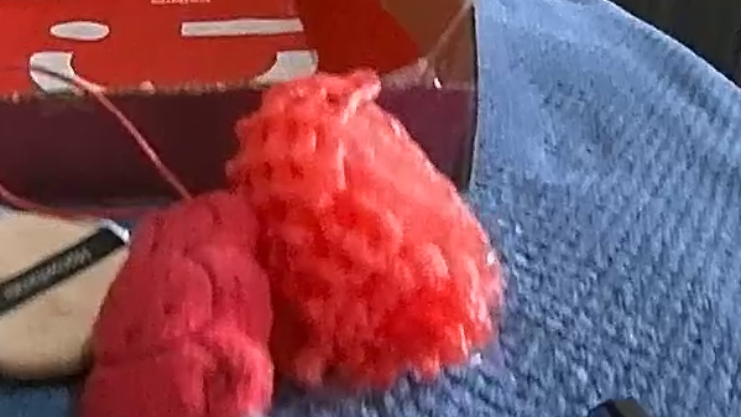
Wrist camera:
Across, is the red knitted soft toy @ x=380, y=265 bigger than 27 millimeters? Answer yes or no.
Yes.
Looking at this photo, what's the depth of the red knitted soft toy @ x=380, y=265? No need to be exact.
I'd say 15 centimeters.
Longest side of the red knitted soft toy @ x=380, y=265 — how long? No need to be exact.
Probably 7 centimeters.
